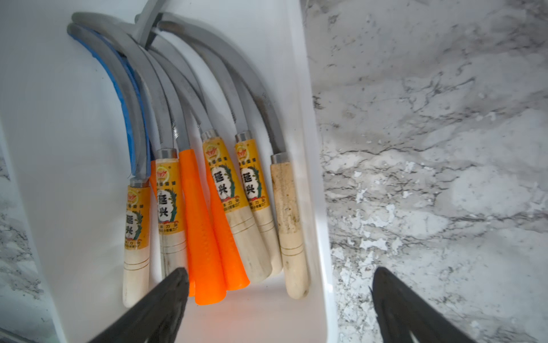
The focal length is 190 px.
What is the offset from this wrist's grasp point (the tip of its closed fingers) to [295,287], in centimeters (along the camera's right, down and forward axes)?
(1.9, 5.7, 9.3)

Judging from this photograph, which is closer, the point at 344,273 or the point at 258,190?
the point at 258,190

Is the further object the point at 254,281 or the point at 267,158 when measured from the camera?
the point at 267,158

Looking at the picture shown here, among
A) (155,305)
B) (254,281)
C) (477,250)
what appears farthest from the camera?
(477,250)

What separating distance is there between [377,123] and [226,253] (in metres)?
0.190

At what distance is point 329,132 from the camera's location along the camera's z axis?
0.193 meters

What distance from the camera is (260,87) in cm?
18.6

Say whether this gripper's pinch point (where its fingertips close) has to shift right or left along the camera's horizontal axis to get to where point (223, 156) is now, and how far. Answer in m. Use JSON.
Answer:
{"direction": "left", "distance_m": 0.048}

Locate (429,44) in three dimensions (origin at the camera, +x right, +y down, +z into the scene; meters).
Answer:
(0.140, -0.107, 0.174)

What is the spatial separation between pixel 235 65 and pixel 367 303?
0.883 feet

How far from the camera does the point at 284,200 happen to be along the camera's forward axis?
7.12 inches

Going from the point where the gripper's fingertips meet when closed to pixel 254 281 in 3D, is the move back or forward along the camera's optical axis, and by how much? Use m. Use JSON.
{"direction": "forward", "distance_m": 0.071}

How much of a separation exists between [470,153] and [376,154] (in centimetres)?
8.4

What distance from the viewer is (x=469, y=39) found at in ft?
0.556

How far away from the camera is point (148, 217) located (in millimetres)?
207

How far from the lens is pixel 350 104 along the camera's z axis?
18.7 cm

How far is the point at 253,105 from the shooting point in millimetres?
192

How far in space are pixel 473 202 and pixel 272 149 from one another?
0.655ft

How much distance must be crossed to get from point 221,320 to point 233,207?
121 mm

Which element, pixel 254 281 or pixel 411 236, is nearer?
pixel 254 281

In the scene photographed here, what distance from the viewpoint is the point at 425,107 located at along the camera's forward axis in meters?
0.180

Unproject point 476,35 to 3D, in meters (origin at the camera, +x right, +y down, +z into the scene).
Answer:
(0.178, -0.111, 0.168)

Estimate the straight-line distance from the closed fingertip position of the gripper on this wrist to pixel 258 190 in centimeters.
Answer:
9.5

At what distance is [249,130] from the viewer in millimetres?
187

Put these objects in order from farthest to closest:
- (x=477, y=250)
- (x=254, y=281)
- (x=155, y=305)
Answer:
(x=477, y=250) > (x=254, y=281) > (x=155, y=305)

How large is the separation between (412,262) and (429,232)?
0.034 meters

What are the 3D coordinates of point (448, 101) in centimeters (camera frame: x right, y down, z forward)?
(16.0, -5.9, 17.7)
